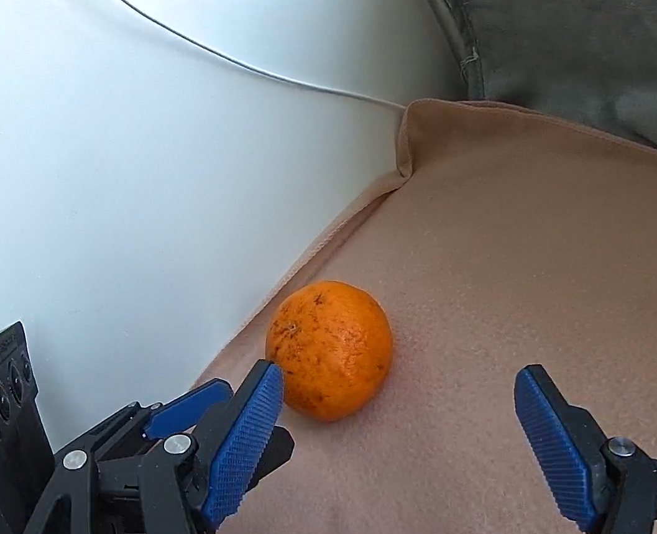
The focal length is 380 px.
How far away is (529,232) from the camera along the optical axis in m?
0.19

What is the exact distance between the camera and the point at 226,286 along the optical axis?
0.26m

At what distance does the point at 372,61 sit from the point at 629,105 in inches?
6.93

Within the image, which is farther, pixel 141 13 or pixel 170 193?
pixel 170 193

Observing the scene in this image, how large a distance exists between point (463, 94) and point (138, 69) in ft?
0.82

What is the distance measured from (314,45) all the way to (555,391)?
23.6 centimetres

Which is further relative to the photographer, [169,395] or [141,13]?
[169,395]

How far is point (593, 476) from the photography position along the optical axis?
0.180ft

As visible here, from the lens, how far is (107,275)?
0.22m

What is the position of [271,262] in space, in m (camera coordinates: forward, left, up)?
(0.274, 0.041, 0.004)

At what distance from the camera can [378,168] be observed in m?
0.28

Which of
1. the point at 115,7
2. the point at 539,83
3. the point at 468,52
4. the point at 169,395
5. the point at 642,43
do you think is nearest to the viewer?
the point at 642,43

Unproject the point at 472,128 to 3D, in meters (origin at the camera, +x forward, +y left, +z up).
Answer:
(0.242, -0.098, 0.098)

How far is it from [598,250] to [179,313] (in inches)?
10.29

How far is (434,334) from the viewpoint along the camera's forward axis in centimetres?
19.6

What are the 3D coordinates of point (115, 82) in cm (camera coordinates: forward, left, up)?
(17.5, 12.6, 10.2)

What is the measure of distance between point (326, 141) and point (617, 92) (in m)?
0.20

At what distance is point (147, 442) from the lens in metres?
0.19

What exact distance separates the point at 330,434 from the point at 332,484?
0.03m

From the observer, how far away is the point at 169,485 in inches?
2.49

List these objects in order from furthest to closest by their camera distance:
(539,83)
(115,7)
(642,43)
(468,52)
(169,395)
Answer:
(169,395) → (468,52) → (539,83) → (115,7) → (642,43)

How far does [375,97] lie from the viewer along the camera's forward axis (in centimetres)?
25.7

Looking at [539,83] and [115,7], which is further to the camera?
[539,83]
